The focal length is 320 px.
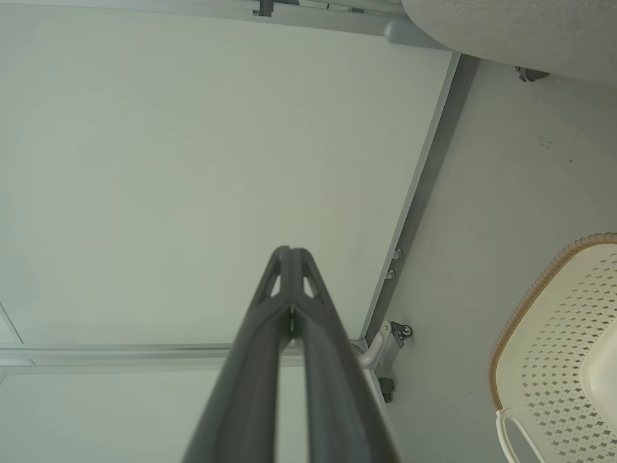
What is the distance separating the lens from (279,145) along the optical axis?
780mm

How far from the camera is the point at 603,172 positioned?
0.496m

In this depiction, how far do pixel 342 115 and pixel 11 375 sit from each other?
1328 millimetres

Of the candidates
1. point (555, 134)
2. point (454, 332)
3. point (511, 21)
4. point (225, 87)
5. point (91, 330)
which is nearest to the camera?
point (511, 21)

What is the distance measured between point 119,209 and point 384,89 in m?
0.725

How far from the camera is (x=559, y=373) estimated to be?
480 millimetres

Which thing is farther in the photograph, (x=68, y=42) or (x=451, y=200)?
(x=451, y=200)

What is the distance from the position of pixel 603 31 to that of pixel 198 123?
0.696 meters

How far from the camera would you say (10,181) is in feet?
2.345

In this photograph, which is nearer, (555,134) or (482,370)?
(555,134)

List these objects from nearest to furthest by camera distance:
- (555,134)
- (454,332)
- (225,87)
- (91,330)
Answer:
1. (555,134)
2. (225,87)
3. (454,332)
4. (91,330)

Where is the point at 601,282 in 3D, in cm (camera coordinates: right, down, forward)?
(37.5, 6.5, 40.8)

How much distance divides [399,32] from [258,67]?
0.301 meters

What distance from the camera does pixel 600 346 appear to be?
0.462m

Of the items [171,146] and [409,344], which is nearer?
[171,146]

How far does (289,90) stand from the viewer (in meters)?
0.721

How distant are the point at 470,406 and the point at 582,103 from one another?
0.656 meters

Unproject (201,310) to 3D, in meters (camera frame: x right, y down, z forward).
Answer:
(-0.364, 0.268, 1.029)

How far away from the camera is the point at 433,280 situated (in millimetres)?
913

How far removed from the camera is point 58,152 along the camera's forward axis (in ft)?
2.300

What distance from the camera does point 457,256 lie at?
0.816 m

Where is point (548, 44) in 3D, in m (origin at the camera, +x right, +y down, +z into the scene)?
(0.176, -0.137, 0.243)

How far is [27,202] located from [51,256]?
0.172m
